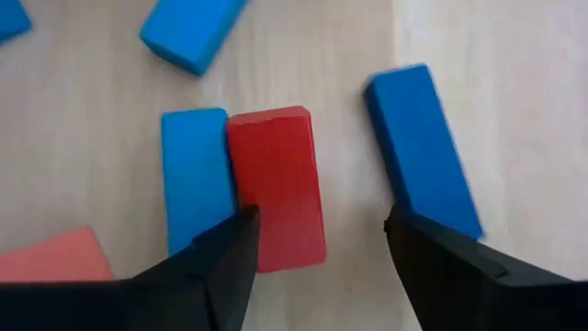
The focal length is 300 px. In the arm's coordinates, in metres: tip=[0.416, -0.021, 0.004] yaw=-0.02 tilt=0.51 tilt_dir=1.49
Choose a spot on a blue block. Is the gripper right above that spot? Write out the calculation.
Blue block: at (196, 175)
Spot straight below the gripper: (323, 218)
Error right in the picture: about -0.044 m
Error up in the picture: about 0.014 m
Picture right, in the arm's axes = (cos(yaw), sin(yaw)) = (cos(-0.02), sin(-0.02)) = (1.000, -0.020)
Picture up, in the arm's axes = (-sin(yaw), cos(yaw)) = (0.020, 1.000)
Move = error right * picture right + error up * picture up = -0.044 * (1.000, -0.020) + 0.014 * (0.020, 1.000) = (-0.044, 0.015) m
Target = tip + move = (0.416, -0.021) + (-0.044, 0.015) = (0.372, -0.006) m
Length of the move = sqrt((-0.044)^2 + 0.015^2) = 0.046 m
Lined up (within 0.02 m)? 0.046 >= 0.02, so no
